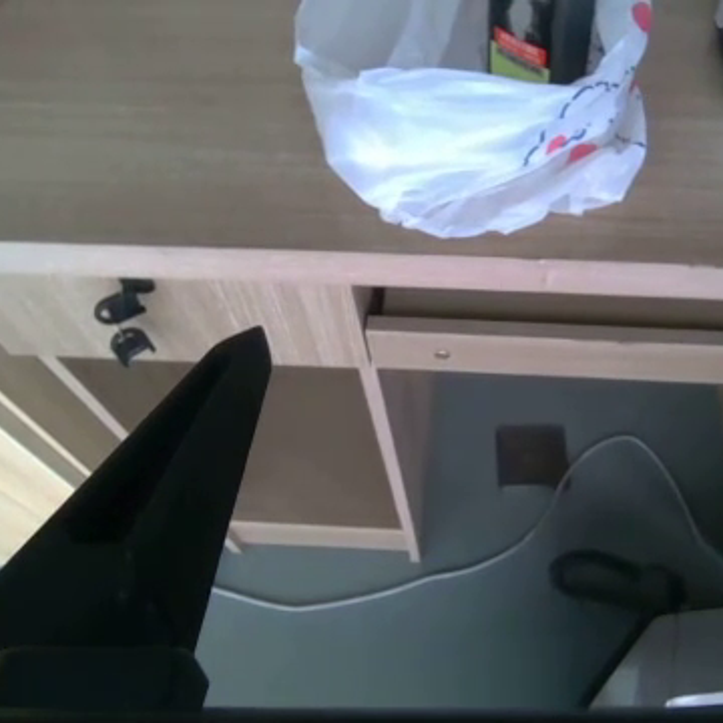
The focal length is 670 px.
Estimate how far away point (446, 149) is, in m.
0.350
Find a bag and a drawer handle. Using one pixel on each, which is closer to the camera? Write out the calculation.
Bag: pixel (468, 149), depth ≈ 35.0 cm
Drawer handle: pixel (121, 308), depth ≈ 42.8 cm
Comparison: 35.0 < 42.8
Closer: bag
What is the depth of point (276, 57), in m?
0.499
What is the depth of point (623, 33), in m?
0.370
